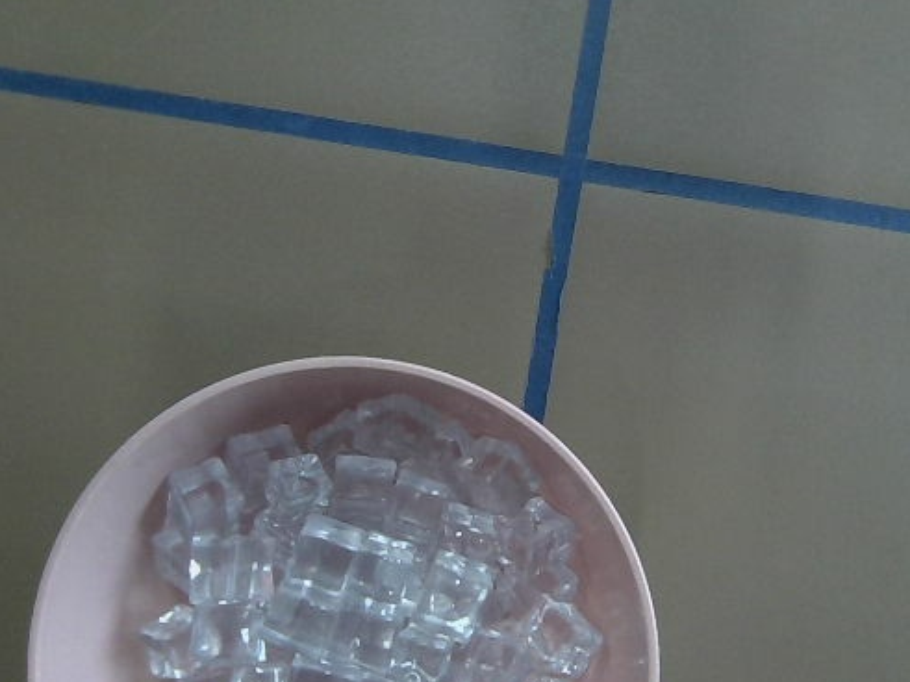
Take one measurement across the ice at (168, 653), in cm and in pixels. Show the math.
True size ~ 2.4 cm
Edge pixels: (166, 613), (170, 678)
Size in pixels = sqrt((170 - 166)**2 + (678 - 613)**2) = 65 px
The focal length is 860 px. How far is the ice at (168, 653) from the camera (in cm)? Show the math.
Distance from the camera = focal length * true size / size in pixels = 860 * 2.4 / 65 = 31.8 cm
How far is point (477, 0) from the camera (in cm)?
37.4
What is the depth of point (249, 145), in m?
0.37
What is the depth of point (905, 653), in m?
0.37
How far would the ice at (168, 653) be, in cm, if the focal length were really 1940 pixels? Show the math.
Distance from the camera = focal length * true size / size in pixels = 1940 * 2.4 / 65 = 71.6 cm
